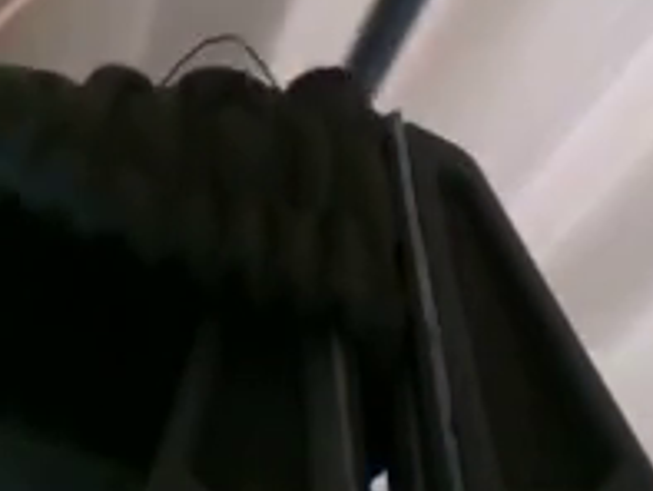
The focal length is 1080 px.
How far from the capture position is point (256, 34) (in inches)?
31.01

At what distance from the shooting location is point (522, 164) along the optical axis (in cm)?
86.1

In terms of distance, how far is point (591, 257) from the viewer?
3.144 ft

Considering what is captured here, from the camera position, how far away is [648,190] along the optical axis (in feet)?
2.884

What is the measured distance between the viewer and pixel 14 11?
817mm

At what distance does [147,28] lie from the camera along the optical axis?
2.736 feet
